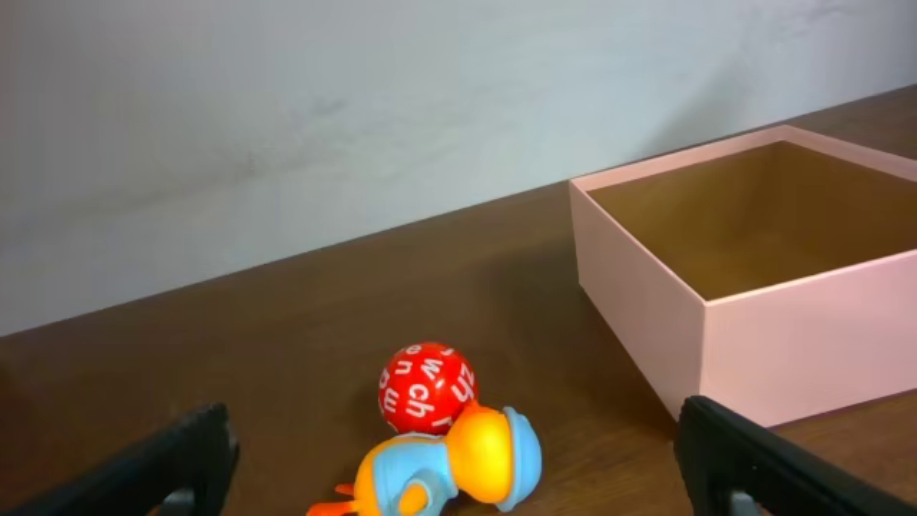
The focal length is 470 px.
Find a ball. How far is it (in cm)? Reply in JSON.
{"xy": [427, 387], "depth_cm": 28.7}
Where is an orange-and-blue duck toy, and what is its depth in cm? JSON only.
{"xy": [482, 460], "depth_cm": 24.5}
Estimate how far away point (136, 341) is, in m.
0.523
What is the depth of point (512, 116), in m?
0.604
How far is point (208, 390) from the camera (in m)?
0.417
